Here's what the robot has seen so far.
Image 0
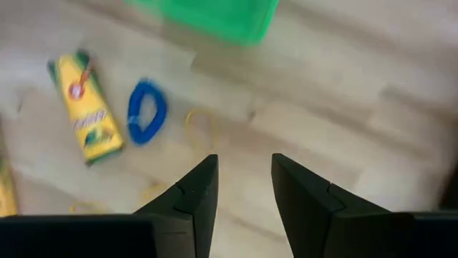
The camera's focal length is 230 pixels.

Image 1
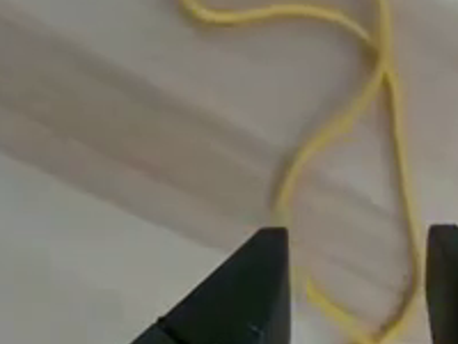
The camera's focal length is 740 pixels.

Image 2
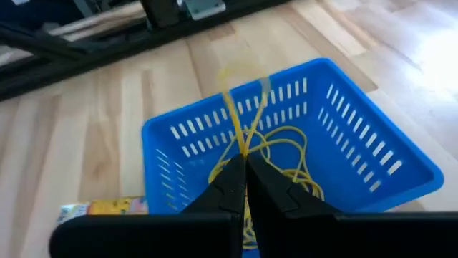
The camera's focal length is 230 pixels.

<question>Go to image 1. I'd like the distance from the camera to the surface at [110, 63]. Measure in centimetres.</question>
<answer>15.1</answer>
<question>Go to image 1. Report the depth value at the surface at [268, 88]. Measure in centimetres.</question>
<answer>15.3</answer>
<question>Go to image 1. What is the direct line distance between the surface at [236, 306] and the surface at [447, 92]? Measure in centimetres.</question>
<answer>9.2</answer>
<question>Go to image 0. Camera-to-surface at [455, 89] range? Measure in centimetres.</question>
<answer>22.8</answer>
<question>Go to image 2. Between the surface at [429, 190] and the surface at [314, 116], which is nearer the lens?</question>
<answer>surface at [429, 190]</answer>
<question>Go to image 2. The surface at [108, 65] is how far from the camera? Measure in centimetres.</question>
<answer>34.1</answer>
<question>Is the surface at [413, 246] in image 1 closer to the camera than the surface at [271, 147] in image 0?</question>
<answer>Yes.</answer>
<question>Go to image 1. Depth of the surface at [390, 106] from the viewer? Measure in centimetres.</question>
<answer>15.5</answer>
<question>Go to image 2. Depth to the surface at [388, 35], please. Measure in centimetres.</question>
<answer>26.1</answer>
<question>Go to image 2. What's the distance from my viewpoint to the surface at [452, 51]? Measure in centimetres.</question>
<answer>23.0</answer>
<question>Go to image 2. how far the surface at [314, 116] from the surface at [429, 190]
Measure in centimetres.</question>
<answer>10.7</answer>
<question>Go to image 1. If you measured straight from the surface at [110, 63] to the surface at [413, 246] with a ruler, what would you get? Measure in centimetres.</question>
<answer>7.6</answer>
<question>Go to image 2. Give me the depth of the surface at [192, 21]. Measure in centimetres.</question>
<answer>32.9</answer>
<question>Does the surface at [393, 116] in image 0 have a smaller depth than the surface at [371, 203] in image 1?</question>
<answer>No.</answer>
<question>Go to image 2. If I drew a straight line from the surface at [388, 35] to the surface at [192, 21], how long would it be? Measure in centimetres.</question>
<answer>24.6</answer>
